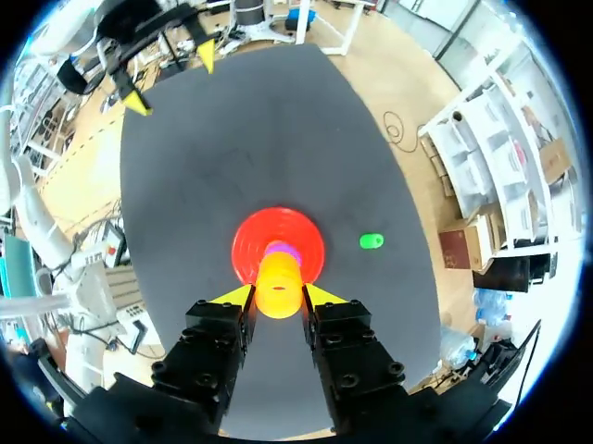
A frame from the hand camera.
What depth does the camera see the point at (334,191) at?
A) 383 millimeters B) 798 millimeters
A) 383 millimeters
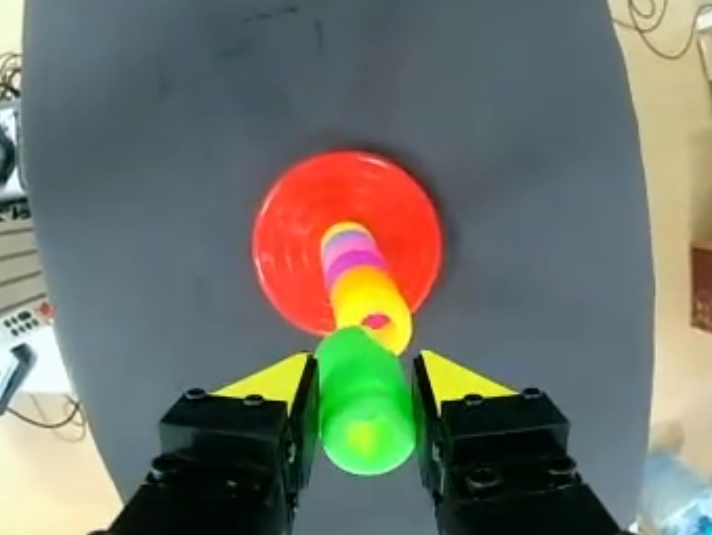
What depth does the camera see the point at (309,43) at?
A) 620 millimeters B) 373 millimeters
B) 373 millimeters
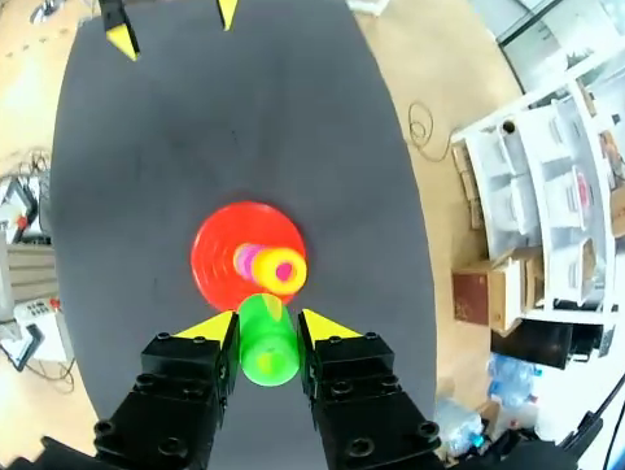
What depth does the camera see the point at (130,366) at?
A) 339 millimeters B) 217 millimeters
A) 339 millimeters
